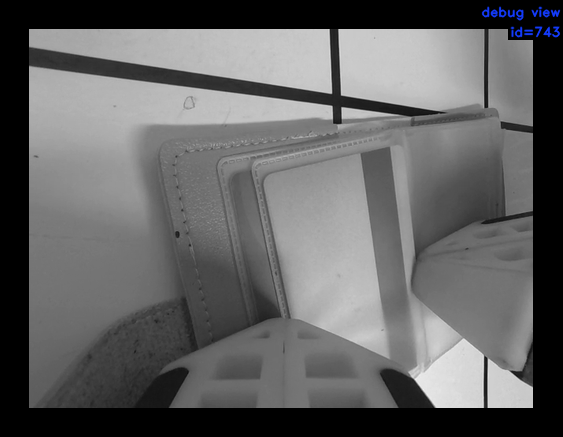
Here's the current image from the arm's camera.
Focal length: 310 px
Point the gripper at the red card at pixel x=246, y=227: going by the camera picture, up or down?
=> up
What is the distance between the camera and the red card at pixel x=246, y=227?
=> 85 mm
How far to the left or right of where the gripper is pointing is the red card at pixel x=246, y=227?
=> left 11 mm
